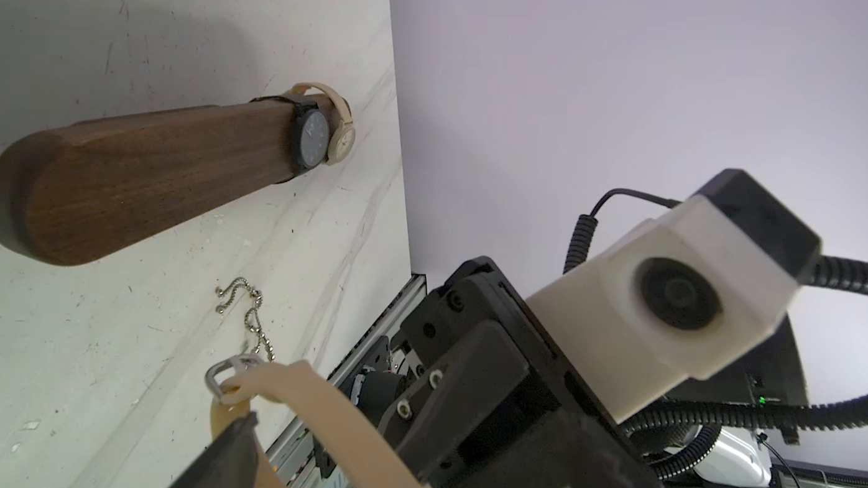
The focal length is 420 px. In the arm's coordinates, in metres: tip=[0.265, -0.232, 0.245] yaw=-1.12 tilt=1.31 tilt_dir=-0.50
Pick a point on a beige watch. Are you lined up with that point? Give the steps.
Beige watch: pixel (321, 416)
Where the gripper would land, going straight down: (339, 429)
Gap right in the image ≈ 0.003 m
Gap up in the image ≈ 0.001 m
Image right, in the arm's axes = (cos(yaw), sin(yaw)) = (cos(-1.12), sin(-1.12)) = (0.436, -0.900)
Image up, in the arm's axes = (-sin(yaw), cos(yaw)) = (0.900, 0.436)
Move = gap right × image right + gap up × image up = 0.003 × (0.436, -0.900) + 0.001 × (0.900, 0.436) = (0.002, -0.002) m
Goal = tip + move = (0.265, -0.232) + (0.002, -0.002) = (0.267, -0.234) m
Distance to move = √(0.002² + (-0.002)²) = 0.003 m
Lined up (within 0.02 m)? 0.003 < 0.02, so yes
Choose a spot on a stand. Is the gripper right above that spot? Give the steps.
Stand: pixel (142, 185)
Where the gripper would land, going straight down: (339, 429)
Gap right in the image ≈ 0.039 m (measured in the arm's xy plane; from this camera angle, the point appears left of the landing spot)
Gap up in the image ≈ 0.069 m
Image right, in the arm's axes = (cos(yaw), sin(yaw)) = (cos(-1.12), sin(-1.12)) = (0.436, -0.900)
Image up, in the arm's axes = (-sin(yaw), cos(yaw)) = (0.900, 0.436)
Move = gap right × image right + gap up × image up = 0.039 × (0.436, -0.900) + 0.069 × (0.900, 0.436) = (0.079, -0.005) m
Goal = tip + move = (0.265, -0.232) + (0.079, -0.005) = (0.344, -0.237) m
Distance to move = √(0.079² + (-0.005)²) = 0.079 m
Lined up (within 0.02 m)? 0.079 ≥ 0.02, so no
